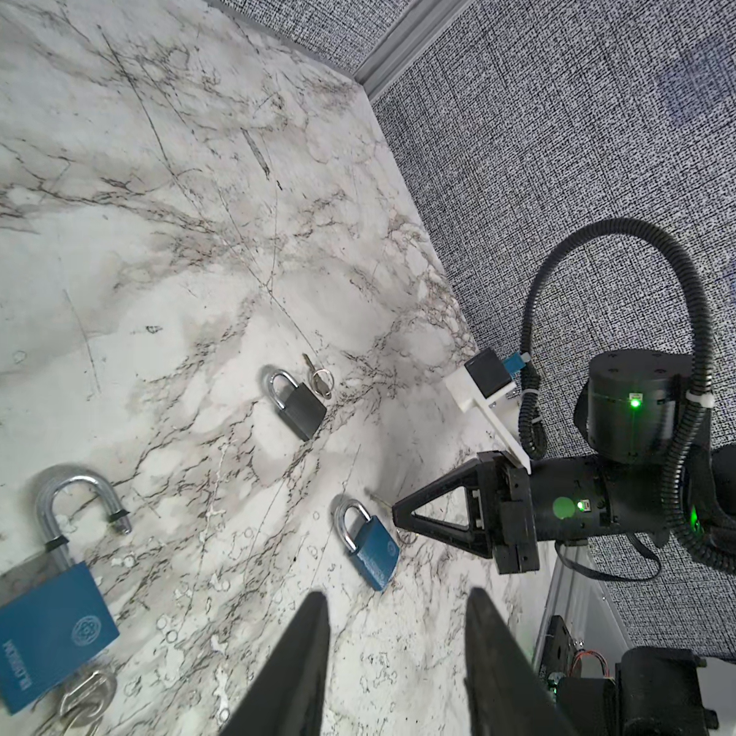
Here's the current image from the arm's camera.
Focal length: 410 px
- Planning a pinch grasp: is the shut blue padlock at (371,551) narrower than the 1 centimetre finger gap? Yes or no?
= No.
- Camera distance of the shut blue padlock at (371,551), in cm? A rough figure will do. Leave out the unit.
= 30
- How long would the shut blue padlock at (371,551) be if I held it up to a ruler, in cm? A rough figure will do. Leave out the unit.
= 7
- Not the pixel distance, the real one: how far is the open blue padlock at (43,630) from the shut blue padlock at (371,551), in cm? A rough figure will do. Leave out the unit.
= 19
